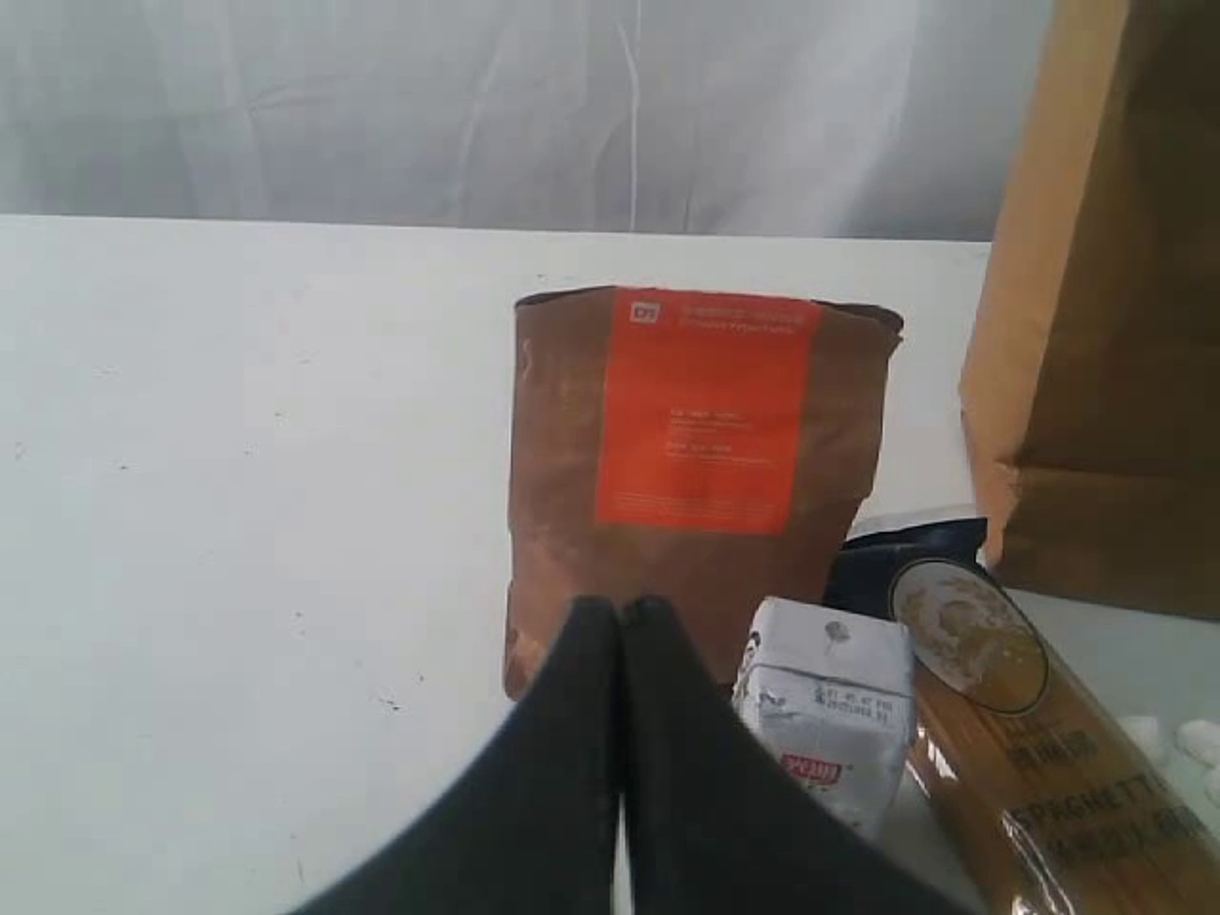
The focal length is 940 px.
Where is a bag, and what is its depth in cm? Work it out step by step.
Pixel: (696, 429)
Opposite edges: (512, 490), (858, 504)
Span in the image = sqrt((858 - 512)^2 + (504 - 490)^2) = 346 px
Physical span ≈ 11.8 cm
Distance = focal length * physical span / span in the image = 940 * 11.8 / 346 = 32.1 cm
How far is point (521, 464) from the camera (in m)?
0.312
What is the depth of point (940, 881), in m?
0.317
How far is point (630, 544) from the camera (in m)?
0.320
